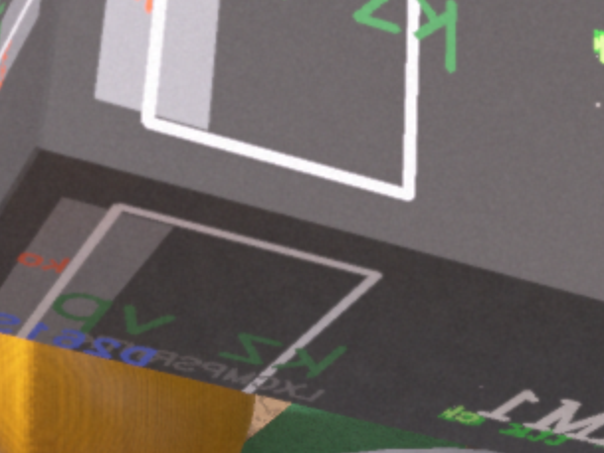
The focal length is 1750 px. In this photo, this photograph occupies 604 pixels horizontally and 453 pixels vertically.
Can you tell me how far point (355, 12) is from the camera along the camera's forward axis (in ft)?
1.052

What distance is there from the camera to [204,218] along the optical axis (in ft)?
0.973

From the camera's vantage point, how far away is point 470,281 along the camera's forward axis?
1.022 feet

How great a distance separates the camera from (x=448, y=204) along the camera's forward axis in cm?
31.0

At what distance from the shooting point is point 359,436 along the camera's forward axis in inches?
20.30

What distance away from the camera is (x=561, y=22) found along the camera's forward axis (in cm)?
34.2
